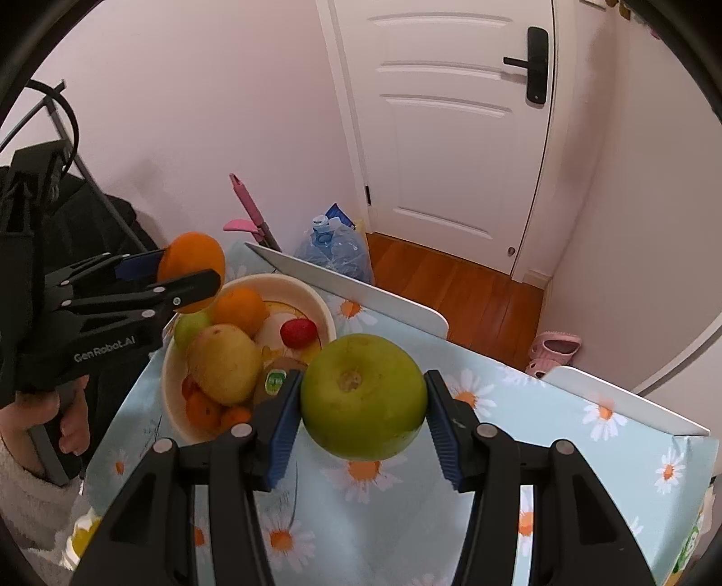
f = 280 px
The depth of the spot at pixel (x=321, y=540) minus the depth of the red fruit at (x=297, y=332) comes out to -3.5 inches.
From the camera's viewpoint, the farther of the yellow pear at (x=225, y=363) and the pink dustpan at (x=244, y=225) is the pink dustpan.
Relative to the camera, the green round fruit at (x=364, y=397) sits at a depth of 3.5 inches.
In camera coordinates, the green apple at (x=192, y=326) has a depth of 9.6 inches.
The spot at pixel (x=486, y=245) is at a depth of 45.2 inches.
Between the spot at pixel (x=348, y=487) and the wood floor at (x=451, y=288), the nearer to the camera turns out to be the spot at pixel (x=348, y=487).
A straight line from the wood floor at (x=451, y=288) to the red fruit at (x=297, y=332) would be 42.3 inches long.
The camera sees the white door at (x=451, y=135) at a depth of 32.6 inches.
